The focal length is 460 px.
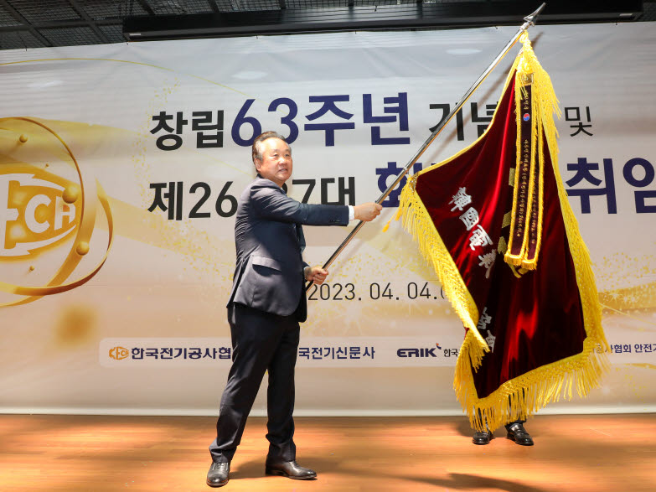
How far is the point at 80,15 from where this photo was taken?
3.66m

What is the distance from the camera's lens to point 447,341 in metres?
2.94

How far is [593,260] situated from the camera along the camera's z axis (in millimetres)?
2960

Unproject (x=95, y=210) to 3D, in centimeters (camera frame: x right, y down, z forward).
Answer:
(-160, -24, 318)

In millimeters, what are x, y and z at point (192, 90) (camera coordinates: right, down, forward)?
(-961, -1097, 3271)

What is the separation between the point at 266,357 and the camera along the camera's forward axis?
1.73 metres

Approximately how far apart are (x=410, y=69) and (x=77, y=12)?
2652 millimetres

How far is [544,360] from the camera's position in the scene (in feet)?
5.66

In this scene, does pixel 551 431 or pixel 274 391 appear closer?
pixel 274 391

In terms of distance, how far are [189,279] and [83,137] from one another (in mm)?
1302

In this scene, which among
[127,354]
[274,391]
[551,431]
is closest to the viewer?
[274,391]

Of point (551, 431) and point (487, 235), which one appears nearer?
point (487, 235)

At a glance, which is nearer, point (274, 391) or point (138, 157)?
point (274, 391)

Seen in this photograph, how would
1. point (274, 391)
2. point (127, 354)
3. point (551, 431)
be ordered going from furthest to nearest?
point (127, 354) > point (551, 431) > point (274, 391)

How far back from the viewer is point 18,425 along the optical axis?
8.86 feet

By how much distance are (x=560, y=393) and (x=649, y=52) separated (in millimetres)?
2352

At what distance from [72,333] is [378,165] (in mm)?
2333

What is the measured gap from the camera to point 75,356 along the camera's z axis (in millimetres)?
3063

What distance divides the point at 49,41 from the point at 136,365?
3030mm

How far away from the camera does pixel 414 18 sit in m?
3.21

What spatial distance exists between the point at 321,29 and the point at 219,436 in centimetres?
277

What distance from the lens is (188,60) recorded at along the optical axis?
3.30 meters

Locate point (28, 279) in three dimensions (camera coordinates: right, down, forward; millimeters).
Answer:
(-2048, 229, 3156)
